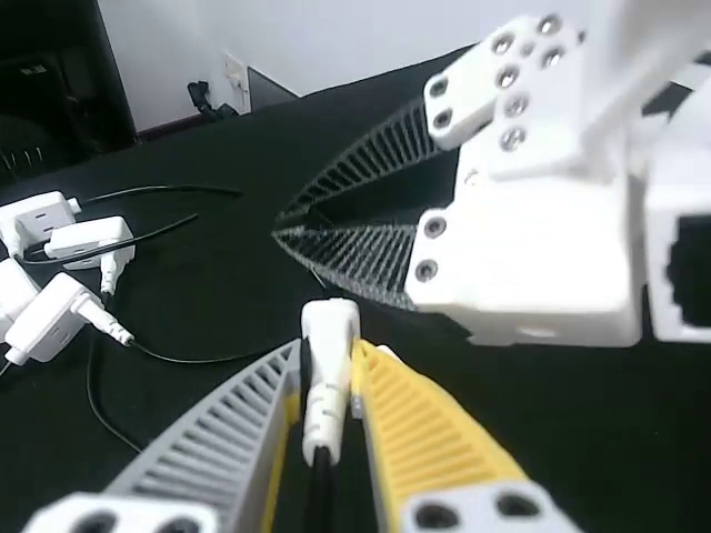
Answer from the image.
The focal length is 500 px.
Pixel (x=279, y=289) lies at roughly 370 mm from the camera.
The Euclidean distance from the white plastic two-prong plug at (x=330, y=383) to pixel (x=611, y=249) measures 65 mm.
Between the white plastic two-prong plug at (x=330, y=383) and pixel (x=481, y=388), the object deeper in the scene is pixel (x=481, y=388).
